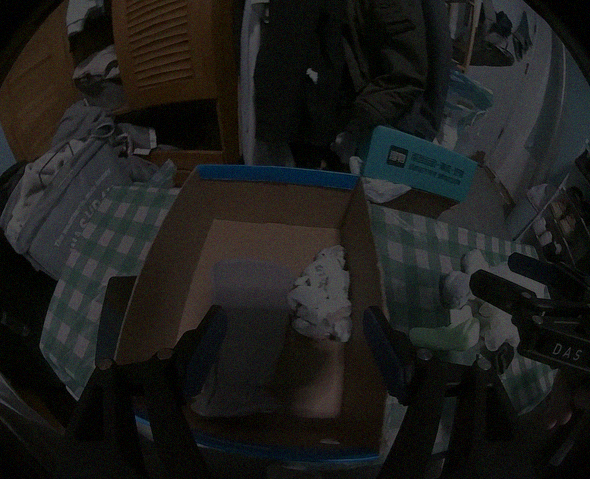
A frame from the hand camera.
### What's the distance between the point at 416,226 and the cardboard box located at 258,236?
roughly 0.276 m

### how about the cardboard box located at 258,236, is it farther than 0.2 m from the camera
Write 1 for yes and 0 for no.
1

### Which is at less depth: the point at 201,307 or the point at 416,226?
the point at 201,307

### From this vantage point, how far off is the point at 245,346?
roughly 0.200 m

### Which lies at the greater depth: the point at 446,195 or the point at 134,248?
the point at 446,195

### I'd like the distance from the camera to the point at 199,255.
roughly 0.320 m

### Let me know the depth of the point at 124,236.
roughly 0.338 m

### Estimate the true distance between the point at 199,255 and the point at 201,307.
roughly 0.082 m

